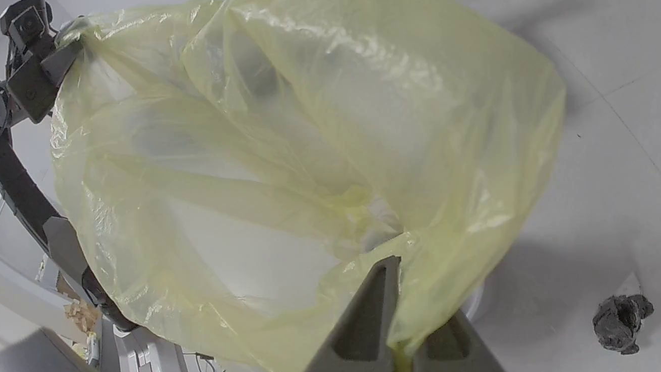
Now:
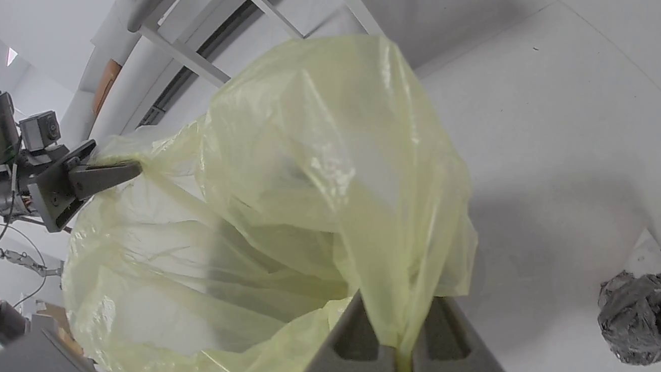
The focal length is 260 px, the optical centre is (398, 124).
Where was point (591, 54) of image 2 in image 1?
[617, 145]
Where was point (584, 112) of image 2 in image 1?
[605, 188]
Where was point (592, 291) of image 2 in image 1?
[590, 307]
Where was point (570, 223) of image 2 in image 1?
[583, 262]
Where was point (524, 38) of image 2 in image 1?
[571, 125]
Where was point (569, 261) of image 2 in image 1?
[579, 286]
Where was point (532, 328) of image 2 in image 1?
[550, 327]
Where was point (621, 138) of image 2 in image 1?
[626, 210]
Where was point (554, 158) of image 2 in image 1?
[579, 218]
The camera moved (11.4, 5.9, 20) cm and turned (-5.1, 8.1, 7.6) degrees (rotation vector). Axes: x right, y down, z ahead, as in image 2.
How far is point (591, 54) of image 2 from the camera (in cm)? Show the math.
Match in image 1: (617, 145)
Lens distortion: too large to triangulate
Depth by eye ~ 38.5 cm
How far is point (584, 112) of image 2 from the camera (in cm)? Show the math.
Match in image 1: (605, 188)
Lens distortion: too large to triangulate
Depth by eye ~ 35.3 cm
